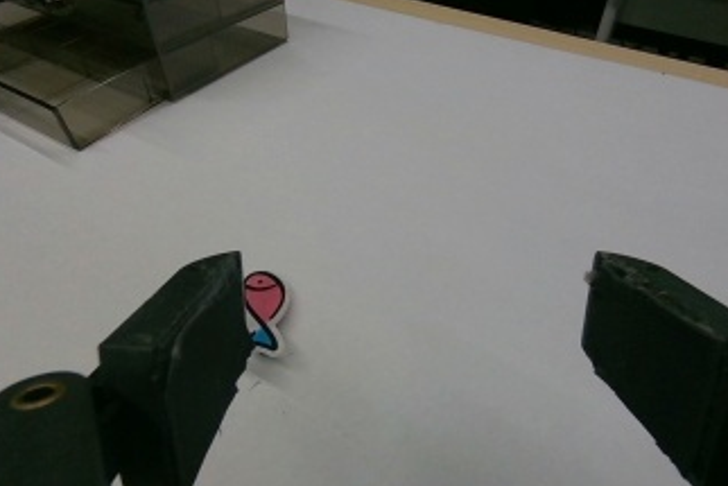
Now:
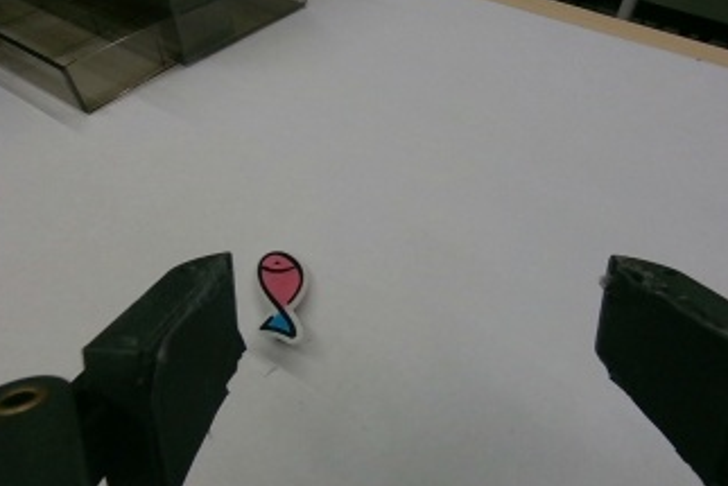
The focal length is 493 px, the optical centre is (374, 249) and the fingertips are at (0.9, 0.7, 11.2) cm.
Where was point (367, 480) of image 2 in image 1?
[348, 485]
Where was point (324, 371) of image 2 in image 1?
[306, 382]
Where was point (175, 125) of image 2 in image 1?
[162, 157]
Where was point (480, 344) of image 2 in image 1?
[459, 349]
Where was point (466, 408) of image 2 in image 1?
[446, 410]
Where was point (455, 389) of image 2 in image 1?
[435, 394]
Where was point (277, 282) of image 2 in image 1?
[259, 300]
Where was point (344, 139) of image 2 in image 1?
[326, 162]
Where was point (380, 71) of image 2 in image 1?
[361, 98]
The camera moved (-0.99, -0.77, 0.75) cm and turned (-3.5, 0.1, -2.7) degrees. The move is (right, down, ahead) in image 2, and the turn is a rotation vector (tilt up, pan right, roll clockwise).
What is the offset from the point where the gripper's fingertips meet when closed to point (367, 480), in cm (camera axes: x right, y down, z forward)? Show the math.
In image 1: (348, 485)
Lens distortion: small
With the camera's turn undone = (348, 485) rotated by (3.5, -0.1, 2.7) degrees = (338, 448)
Parallax in y = 448 - 480 = -32 px
Pixels from centre = 448 - 249 = 199 px
Depth = (focal length · move down - pixels from centre · move ahead) / parallax = (493 · (-0.77) - 199 · 0.75) / (-32) = (-379.61 - 149.25) / (-32) = -528.86 / (-32) = 16.5 cm
Right of the camera = (x - centre x) · depth / focal length = (367 - 374) · 16.5 / 493 = -0.2 cm
Down from the camera = (y - centre y) · depth / focal length = (480 - 249) · 16.5 / 493 = 7.7 cm
Offset = (right, down, depth) - fingertips = (-0.2, 7.7, 16.5) - (0.9, 0.7, 11.2) = (-1.1, 7.0, 5.3) cm
If I closed now, would that point be between the fingertips? no
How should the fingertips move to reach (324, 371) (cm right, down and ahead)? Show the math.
In image 1: (306, 382)
Lens distortion: small
With the camera's turn undone = (306, 382) rotated by (3.5, -0.1, 2.7) degrees = (301, 347)
Parallax in y = 347 - 371 = -24 px
Pixels from centre = 347 - 249 = 98 px
Depth = (focal length · move down - pixels from centre · move ahead) / parallax = (493 · (-0.77) - 98 · 0.75) / (-24) = (-379.61 - 73.5) / (-24) = -453.11 / (-24) = 18.9 cm
Right of the camera = (x - centre x) · depth / focal length = (324 - 374) · 18.9 / 493 = -1.9 cm
Down from the camera = (y - centre y) · depth / focal length = (371 - 249) · 18.9 / 493 = 4.7 cm
Offset = (right, down, depth) - fingertips = (-1.9, 4.7, 18.9) - (0.9, 0.7, 11.2) = (-2.8, 4.0, 7.7) cm
If I closed now, would that point be between the fingertips? no
